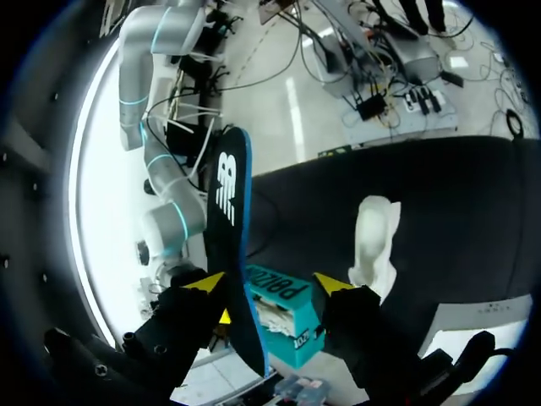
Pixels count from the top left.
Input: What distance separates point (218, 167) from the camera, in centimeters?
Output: 14.6
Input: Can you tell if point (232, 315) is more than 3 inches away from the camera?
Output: Yes.
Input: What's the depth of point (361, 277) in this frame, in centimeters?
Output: 29.3
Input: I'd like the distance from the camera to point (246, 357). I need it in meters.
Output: 0.149
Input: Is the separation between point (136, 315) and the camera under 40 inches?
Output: No.
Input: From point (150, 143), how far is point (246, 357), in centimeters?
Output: 55.6
